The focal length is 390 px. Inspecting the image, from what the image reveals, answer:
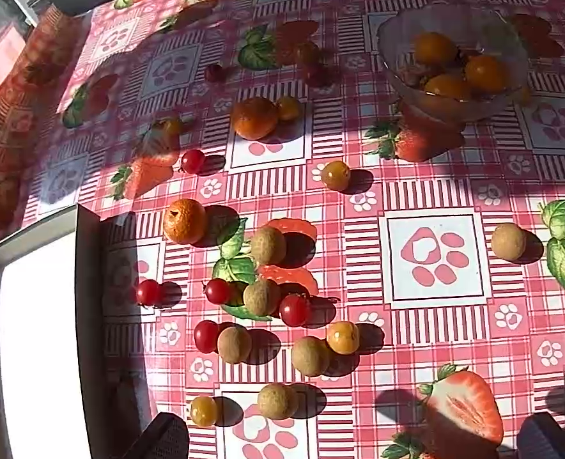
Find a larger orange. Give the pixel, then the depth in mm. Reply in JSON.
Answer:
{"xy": [254, 117], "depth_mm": 314}

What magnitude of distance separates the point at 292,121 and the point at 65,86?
0.38 meters

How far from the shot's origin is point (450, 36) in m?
0.30

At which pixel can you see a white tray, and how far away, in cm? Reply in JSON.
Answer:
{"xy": [36, 353], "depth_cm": 32.7}

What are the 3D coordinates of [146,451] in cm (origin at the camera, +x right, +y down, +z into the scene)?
(-3.7, 5.3, 8.4)

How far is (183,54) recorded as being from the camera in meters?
0.42

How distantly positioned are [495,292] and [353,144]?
16.0 cm

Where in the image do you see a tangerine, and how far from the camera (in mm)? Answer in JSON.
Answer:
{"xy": [183, 220], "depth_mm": 295}

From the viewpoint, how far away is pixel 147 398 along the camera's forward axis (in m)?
0.28

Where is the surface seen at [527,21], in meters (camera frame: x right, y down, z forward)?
(0.245, -0.243, 0.324)

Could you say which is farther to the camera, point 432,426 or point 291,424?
point 291,424

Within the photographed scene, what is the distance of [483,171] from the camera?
274 millimetres

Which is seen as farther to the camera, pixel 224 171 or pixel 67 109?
pixel 67 109

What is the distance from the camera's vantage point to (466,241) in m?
0.26

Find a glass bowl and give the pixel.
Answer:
(451,59)

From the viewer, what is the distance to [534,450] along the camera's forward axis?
0.08 m

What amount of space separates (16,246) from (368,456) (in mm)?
405

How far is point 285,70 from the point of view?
0.36 m

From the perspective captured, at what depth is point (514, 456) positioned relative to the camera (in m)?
0.19

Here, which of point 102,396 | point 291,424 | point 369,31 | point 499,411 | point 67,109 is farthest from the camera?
point 67,109
